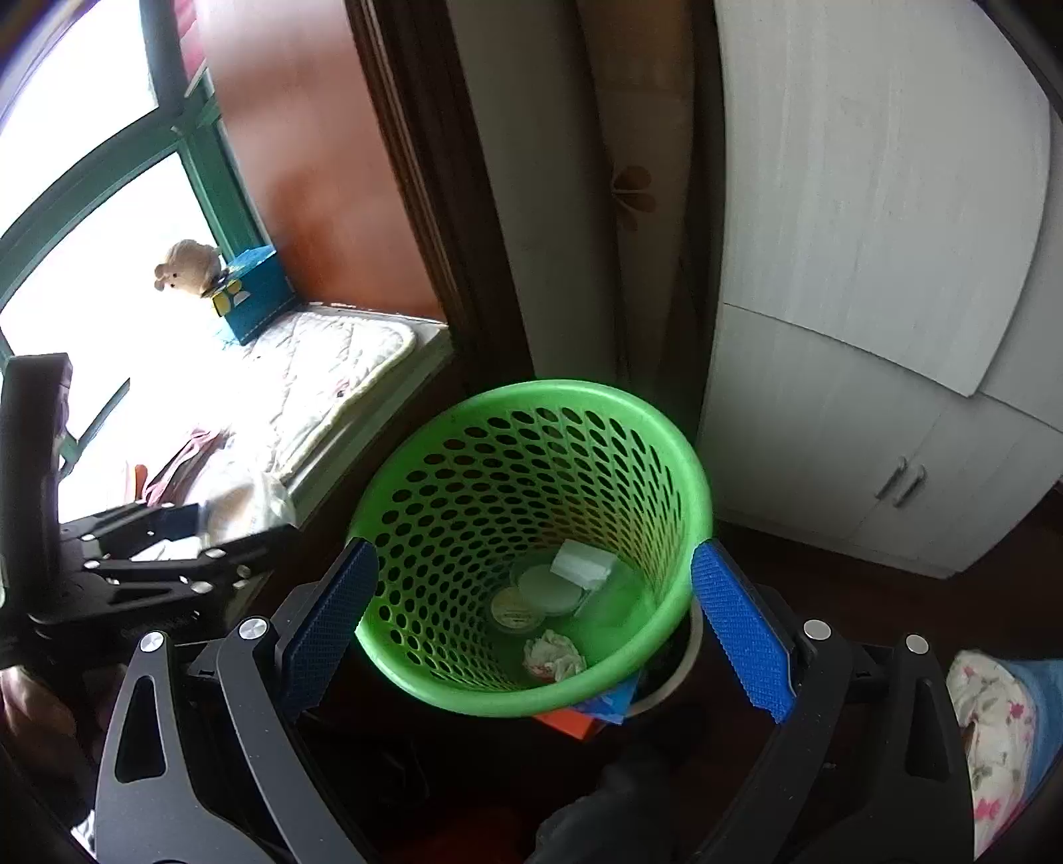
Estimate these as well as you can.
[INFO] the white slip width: 0.064 m
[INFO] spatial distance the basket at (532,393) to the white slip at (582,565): 0.209 m
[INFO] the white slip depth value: 0.440 m
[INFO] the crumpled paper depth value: 0.371 m
